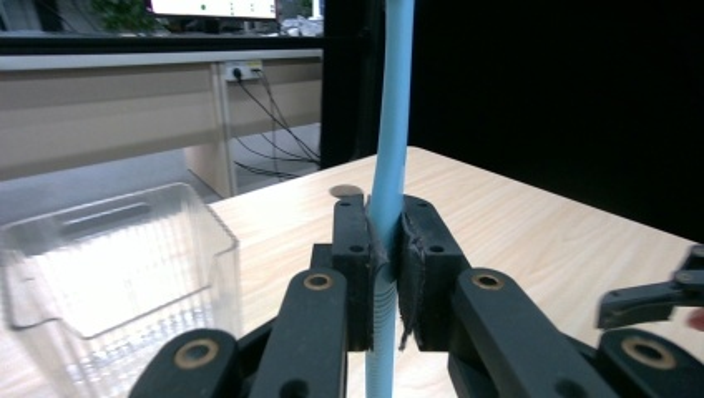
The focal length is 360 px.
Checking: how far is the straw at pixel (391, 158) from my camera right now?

9.2 centimeters

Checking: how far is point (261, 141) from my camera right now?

215.5 centimeters

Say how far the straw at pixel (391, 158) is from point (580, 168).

113.2 centimeters

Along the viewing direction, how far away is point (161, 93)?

143.9 centimeters

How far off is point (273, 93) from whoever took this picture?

174.1 centimeters

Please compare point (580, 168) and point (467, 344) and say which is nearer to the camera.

Point (467, 344)

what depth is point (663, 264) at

40.2 centimeters

